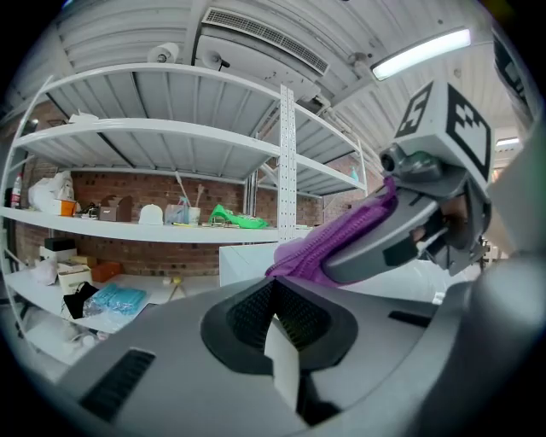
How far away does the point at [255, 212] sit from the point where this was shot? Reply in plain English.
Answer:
1153 mm, roughly.
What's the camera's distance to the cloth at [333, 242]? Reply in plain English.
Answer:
The camera is 102 mm from the cloth at [333, 242].
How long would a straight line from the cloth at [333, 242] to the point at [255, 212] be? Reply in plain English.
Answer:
About 1073 mm apart.
